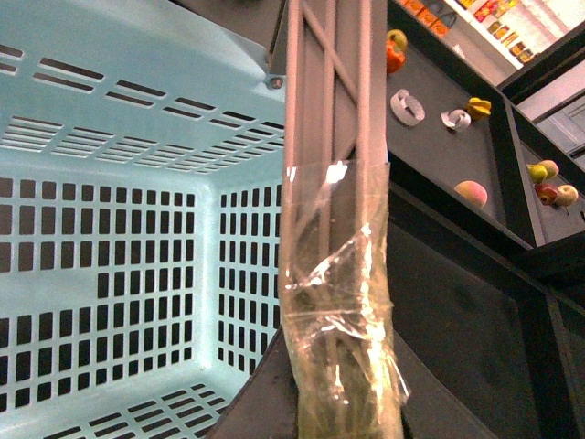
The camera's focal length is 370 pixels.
the point at [58, 407] compared to the point at [218, 360], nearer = The point at [58, 407].
the point at [97, 109] camera depth = 19 cm.
the point at [130, 349] distance from viewpoint = 32 cm.
real distance the point at [220, 241] to the point at [58, 407] = 19 cm.
viewer distance to the point at [302, 421] = 6 cm.
the point at [220, 241] rearward offset from the point at [100, 389] = 7 cm.
the point at [218, 360]–the point at [130, 349] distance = 8 cm.
